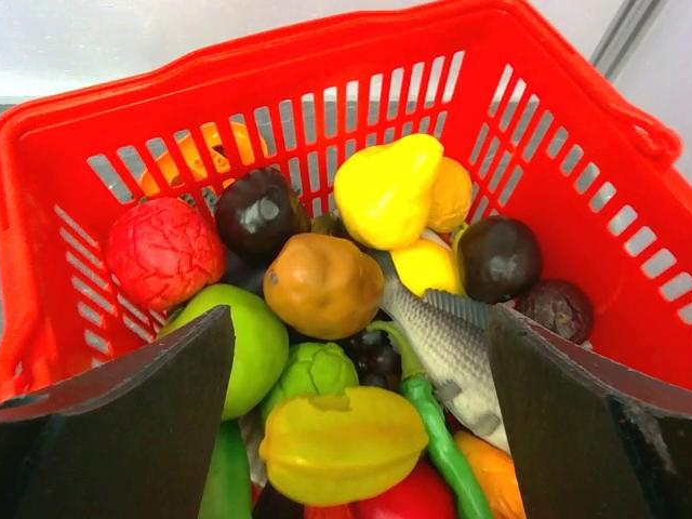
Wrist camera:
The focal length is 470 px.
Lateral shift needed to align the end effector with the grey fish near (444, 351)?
right: 5.4 cm
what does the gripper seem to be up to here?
It looks like it's picking an item out of a mixed basket of produce, or has just placed one in.
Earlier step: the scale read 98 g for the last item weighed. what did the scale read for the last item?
It read 98 g.
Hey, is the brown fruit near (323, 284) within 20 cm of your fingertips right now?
yes
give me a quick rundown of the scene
A red slatted plastic basket holds a mix of what look like toy fruits and vegetables, plus a scaly grey fish. Two dark gripper jaws reach in from the lower left and right. The background is plain and pale.
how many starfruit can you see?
There is one starfruit in view.
